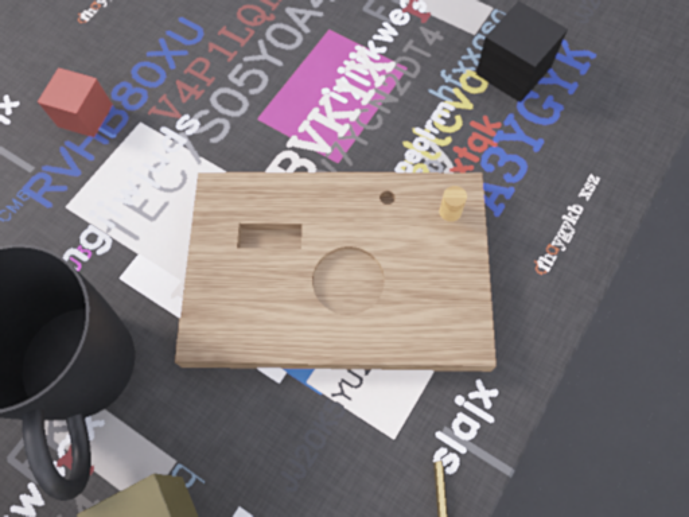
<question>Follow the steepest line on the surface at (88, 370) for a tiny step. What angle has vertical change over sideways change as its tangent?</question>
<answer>Approximately 87°.</answer>
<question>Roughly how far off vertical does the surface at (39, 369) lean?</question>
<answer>Approximately 90°.</answer>
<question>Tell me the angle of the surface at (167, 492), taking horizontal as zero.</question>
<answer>Approximately 89°.</answer>
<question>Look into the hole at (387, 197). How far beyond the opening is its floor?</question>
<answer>Approximately 0.7 cm.</answer>
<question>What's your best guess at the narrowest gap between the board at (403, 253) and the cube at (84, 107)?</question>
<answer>Approximately 9.0 cm.</answer>
